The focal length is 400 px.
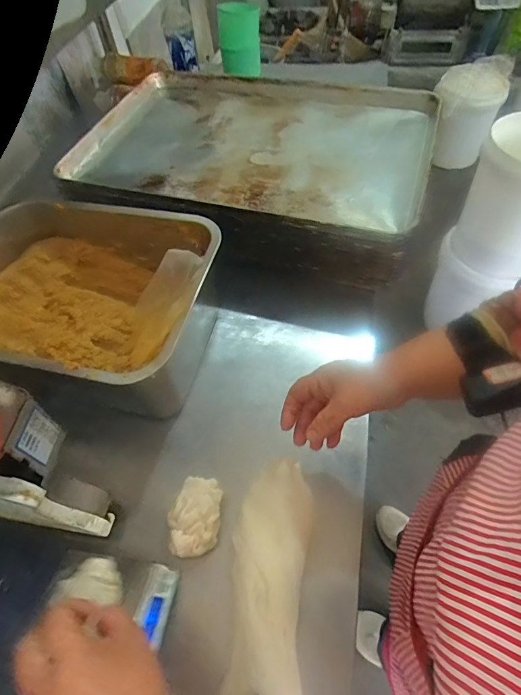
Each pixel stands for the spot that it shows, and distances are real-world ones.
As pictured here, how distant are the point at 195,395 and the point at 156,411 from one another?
57 mm

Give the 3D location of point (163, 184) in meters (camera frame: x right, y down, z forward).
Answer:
(-0.161, -0.271, 0.668)

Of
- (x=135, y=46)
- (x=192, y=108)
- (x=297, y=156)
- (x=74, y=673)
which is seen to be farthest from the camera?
(x=135, y=46)

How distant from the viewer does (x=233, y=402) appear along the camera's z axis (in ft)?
1.86

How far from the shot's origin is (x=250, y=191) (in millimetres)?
653

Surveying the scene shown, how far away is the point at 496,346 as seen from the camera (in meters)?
0.34

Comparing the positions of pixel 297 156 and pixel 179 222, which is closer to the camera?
pixel 179 222

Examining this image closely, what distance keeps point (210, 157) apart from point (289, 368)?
1.364 feet

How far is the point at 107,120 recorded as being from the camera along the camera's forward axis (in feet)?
2.55

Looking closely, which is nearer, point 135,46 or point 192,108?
point 192,108

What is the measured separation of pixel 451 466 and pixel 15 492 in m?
0.37

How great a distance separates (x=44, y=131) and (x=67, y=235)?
22.02 inches

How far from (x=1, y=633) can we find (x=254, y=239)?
577mm

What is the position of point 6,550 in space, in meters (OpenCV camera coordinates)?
(-0.302, 0.241, 0.477)

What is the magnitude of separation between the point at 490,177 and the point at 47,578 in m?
1.20

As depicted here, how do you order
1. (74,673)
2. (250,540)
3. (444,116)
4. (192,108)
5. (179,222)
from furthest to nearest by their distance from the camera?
1. (444,116)
2. (192,108)
3. (179,222)
4. (250,540)
5. (74,673)

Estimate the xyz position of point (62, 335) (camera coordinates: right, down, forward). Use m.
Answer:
(-0.253, -0.015, 0.512)

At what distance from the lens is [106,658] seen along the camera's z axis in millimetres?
288

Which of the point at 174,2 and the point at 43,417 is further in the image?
the point at 174,2

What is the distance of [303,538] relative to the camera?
1.372 feet

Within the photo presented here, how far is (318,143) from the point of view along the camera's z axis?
0.71 m

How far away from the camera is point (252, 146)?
72.2 centimetres

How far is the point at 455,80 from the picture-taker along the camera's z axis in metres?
1.74
